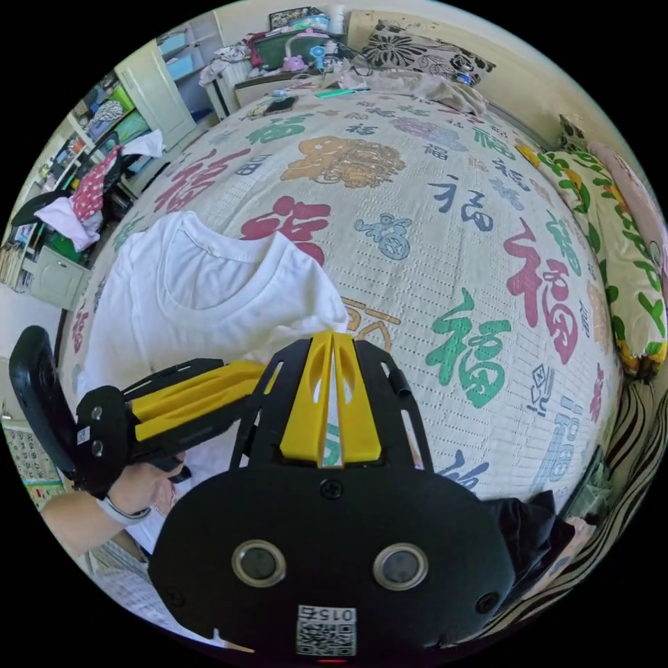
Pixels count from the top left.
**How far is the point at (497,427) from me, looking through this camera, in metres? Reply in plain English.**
The z-distance from the camera to the point at (497,427) is 0.148 m.

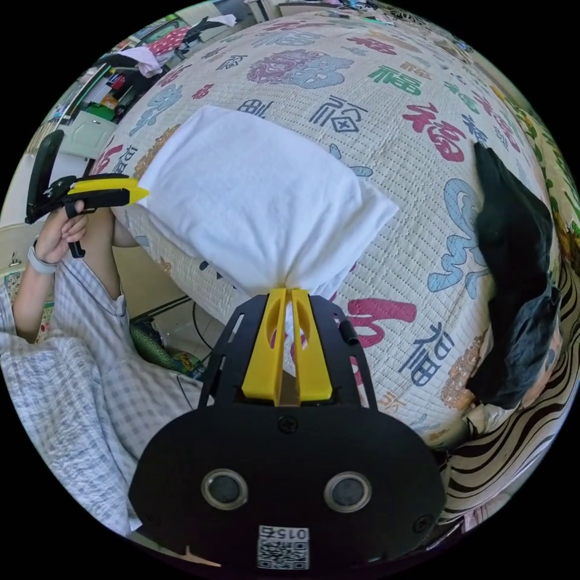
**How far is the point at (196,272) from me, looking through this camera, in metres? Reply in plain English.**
The z-distance from the camera to the point at (196,272) is 0.207 m.

